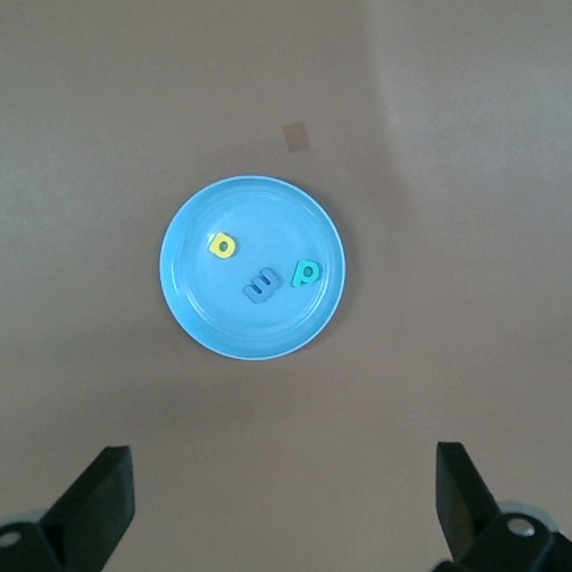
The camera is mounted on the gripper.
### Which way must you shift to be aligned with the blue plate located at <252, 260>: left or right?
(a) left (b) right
(a) left

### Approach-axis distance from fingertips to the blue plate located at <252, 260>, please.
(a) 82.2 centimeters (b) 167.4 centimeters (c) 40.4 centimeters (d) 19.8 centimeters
(c) 40.4 centimeters

